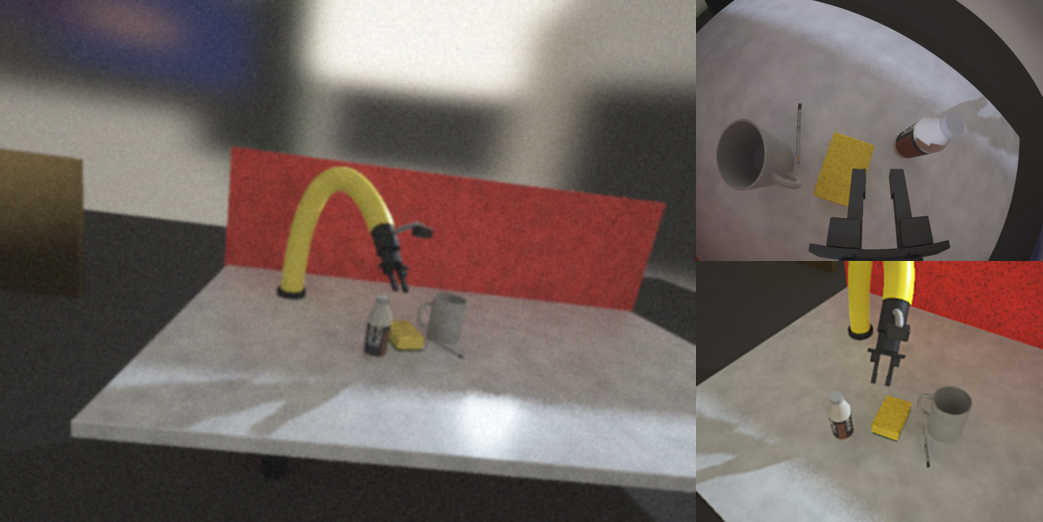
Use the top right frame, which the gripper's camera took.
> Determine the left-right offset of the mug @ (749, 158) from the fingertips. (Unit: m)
0.221 m to the left.
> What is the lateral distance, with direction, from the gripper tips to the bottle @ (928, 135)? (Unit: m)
0.066 m to the right.
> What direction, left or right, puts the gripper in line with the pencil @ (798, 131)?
Left.
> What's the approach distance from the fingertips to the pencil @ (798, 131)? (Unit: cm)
11.8 cm.
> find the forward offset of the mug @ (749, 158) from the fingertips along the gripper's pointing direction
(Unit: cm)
5.1 cm.
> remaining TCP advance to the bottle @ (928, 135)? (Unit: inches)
2.2 in.
